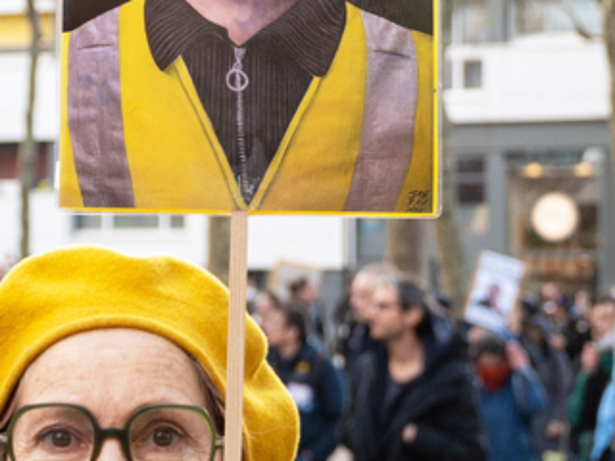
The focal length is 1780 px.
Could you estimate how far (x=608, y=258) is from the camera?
38.1m

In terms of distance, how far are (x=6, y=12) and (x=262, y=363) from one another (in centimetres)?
4322

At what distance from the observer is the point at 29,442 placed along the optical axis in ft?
7.66

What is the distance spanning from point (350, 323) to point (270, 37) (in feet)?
29.0

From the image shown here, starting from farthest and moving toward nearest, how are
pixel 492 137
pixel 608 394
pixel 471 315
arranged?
1. pixel 492 137
2. pixel 471 315
3. pixel 608 394

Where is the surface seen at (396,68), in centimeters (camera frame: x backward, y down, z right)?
(-239, -22, 12)

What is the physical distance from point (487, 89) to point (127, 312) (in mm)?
37941

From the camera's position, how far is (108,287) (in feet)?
7.88

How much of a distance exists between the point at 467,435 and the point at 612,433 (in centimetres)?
213

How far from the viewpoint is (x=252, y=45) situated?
235 centimetres

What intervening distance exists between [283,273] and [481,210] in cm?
2331

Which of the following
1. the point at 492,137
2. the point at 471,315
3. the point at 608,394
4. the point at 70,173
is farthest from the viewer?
the point at 492,137

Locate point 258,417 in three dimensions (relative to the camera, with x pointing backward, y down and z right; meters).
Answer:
(-2.48, 0.26, -0.07)

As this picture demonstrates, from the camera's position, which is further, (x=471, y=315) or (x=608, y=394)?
(x=471, y=315)

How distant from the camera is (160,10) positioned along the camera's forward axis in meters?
2.37

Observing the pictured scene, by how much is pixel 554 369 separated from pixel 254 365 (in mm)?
17135

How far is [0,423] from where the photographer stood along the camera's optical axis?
7.86ft

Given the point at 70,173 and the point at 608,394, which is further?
the point at 608,394

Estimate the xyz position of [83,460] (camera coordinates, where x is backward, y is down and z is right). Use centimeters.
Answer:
(-230, 30, -29)

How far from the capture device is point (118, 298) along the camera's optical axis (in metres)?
2.39

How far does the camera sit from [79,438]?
231 centimetres

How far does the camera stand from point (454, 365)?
829cm
